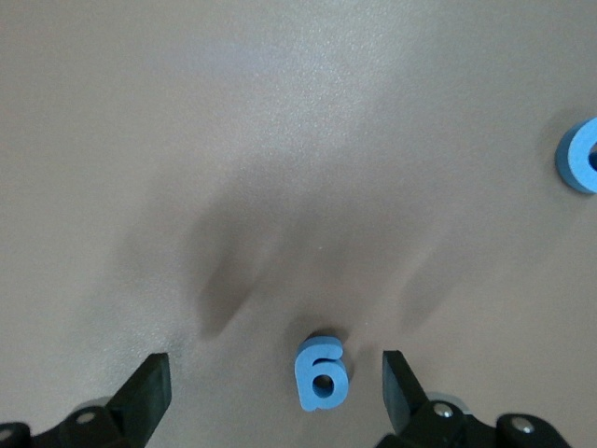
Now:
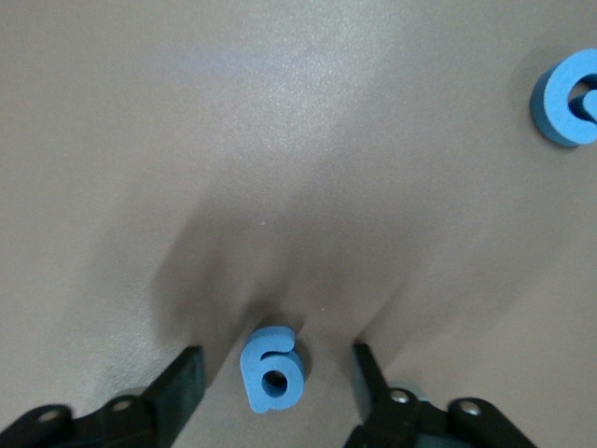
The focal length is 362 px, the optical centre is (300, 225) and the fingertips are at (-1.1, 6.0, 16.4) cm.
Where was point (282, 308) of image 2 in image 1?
[330, 320]
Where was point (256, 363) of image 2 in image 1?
[308, 368]
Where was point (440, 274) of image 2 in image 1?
[470, 296]
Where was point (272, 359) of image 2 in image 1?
[322, 365]
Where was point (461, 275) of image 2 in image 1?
[488, 298]
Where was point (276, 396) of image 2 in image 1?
[323, 396]
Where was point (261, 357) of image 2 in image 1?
[313, 363]
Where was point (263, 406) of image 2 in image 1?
[312, 405]
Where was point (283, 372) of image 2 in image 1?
[331, 377]
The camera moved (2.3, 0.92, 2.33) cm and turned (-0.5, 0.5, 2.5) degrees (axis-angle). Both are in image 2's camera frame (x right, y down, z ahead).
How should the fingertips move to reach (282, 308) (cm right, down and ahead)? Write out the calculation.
In image 1: (330, 320)
Lens distortion: small
Without the rotation = (330, 320) rotated by (0.5, -0.5, -2.5) degrees = (331, 315)
Parallax in x = 331 − 282 = 49 px
Pixels from centre = 331 − 300 = 31 px
Depth = (focal length × move right − pixels from centre × move ahead) / parallax = (362 × 2.3 − 31 × 2.33) / 49 = (832.6 − 72.23) / 49 = 760.37 / 49 = 15.5 cm
Right of the camera = (x − centre x) × depth / focal length = (282 − 300) × 15.5 / 362 = -0.8 cm
Down from the camera = (y − centre y) × depth / focal length = (308 − 225) × 15.5 / 362 = 3.6 cm
Offset = (right, down, depth) − fingertips = (-0.8, 3.6, 15.5) − (-1.1, 6.0, 16.4) = (0.3, -2.4, -0.9) cm
If I closed now, would that point be between the fingertips? no
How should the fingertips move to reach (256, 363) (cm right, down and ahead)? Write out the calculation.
In image 1: (308, 368)
Lens distortion: small
Without the rotation = (308, 368) rotated by (0.5, -0.5, -2.5) degrees = (311, 364)
Parallax in x = 311 − 256 = 55 px
Pixels from centre = 311 − 300 = 11 px
Depth = (focal length × move right − pixels from centre × move ahead) / parallax = (362 × 2.3 − 11 × 2.33) / 55 = (832.6 − 25.63) / 55 = 806.97 / 55 = 14.7 cm
Right of the camera = (x − centre x) × depth / focal length = (256 − 300) × 14.7 / 362 = -1.8 cm
Down from the camera = (y − centre y) × depth / focal length = (363 − 225) × 14.7 / 362 = 5.6 cm
Offset = (right, down, depth) − fingertips = (-1.8, 5.6, 14.7) − (-1.1, 6.0, 16.4) = (-0.7, -0.4, -1.7) cm
If I closed now, would that point be between the fingertips? yes
